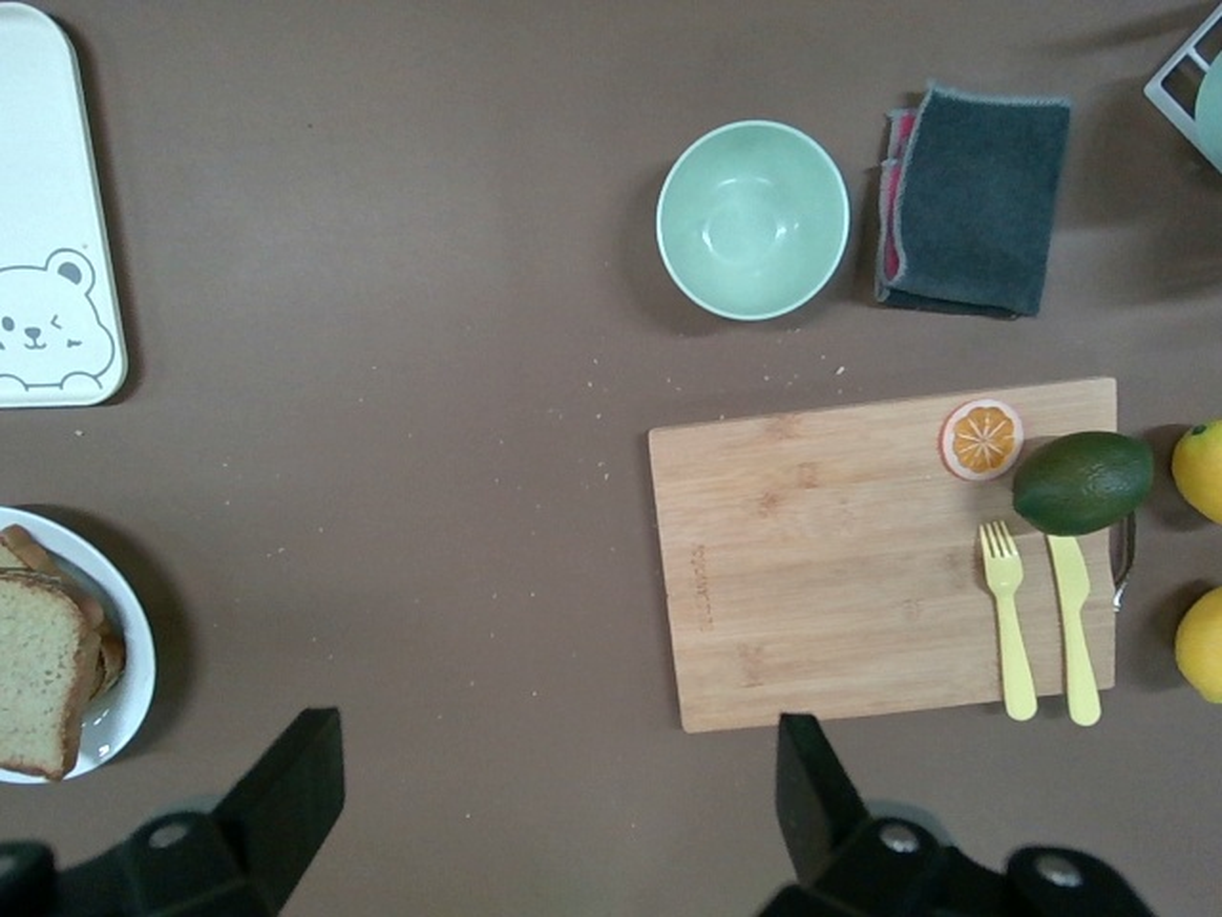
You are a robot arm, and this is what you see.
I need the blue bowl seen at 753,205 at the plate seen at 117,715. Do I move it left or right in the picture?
Left.
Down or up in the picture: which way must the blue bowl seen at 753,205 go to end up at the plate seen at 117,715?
Down.
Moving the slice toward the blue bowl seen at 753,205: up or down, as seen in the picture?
Up.
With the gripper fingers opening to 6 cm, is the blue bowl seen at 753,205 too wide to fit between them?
Yep.
